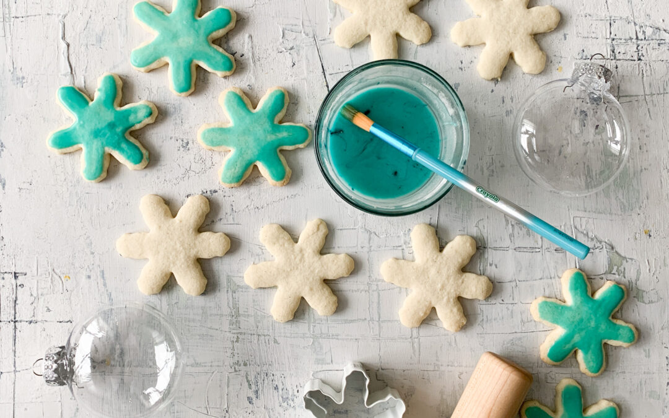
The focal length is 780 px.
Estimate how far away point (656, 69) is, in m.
0.510
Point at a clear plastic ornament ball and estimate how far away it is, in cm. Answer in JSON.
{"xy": [573, 133], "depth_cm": 49.7}
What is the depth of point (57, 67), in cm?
50.8
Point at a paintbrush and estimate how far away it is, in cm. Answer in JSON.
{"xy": [467, 182], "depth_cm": 47.0}
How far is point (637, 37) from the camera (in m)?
0.510
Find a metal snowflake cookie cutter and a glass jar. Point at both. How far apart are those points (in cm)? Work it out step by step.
Metal snowflake cookie cutter: pixel (352, 397), depth ~ 50.4 cm
Glass jar: pixel (435, 105), depth ~ 49.2 cm
Difference in the image plane ~ 19.4 cm
Depth difference = 50.4 - 49.2 = 1.2 cm
Total distance = sqrt(difference in the image plane**2 + depth difference**2) = sqrt(19.4**2 + 1.2**2) = 19.4 cm
